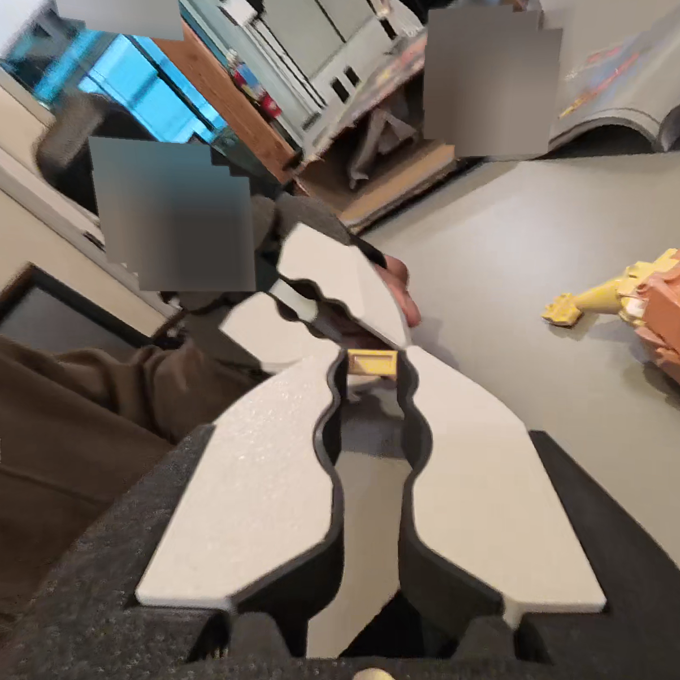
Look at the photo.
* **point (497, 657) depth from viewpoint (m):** 0.052
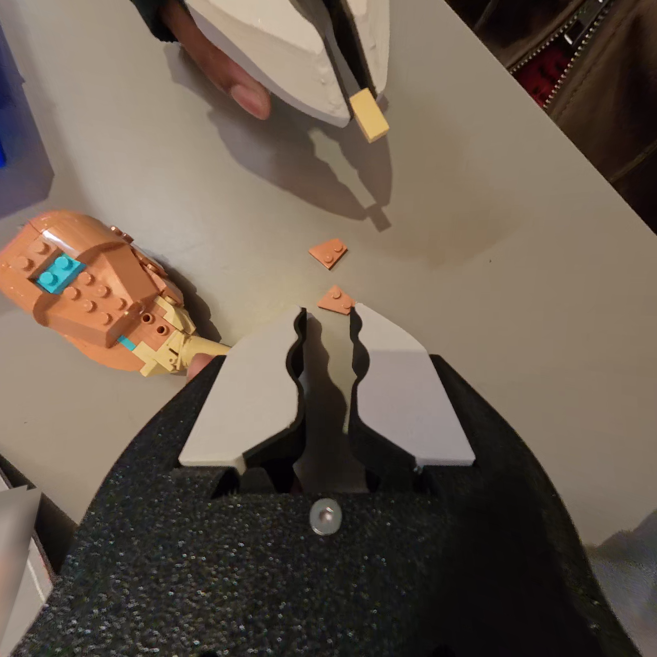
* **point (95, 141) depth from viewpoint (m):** 0.165
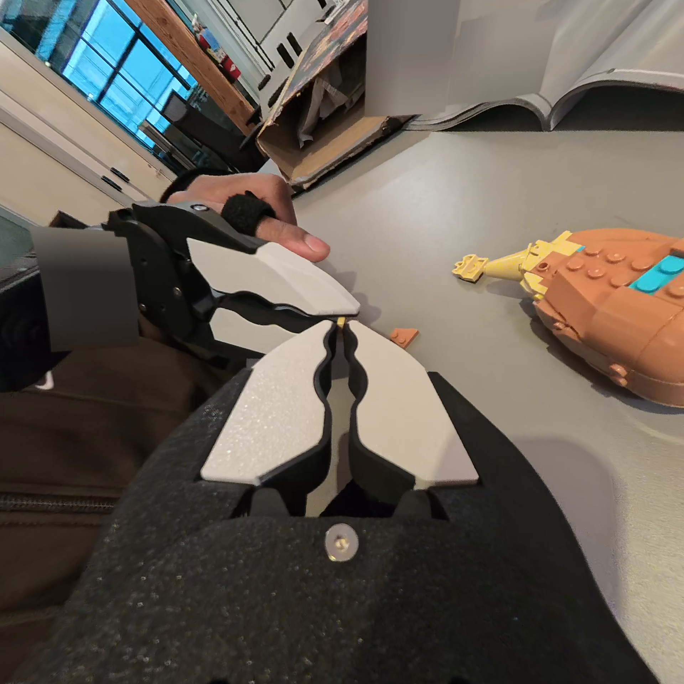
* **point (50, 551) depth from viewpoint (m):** 0.171
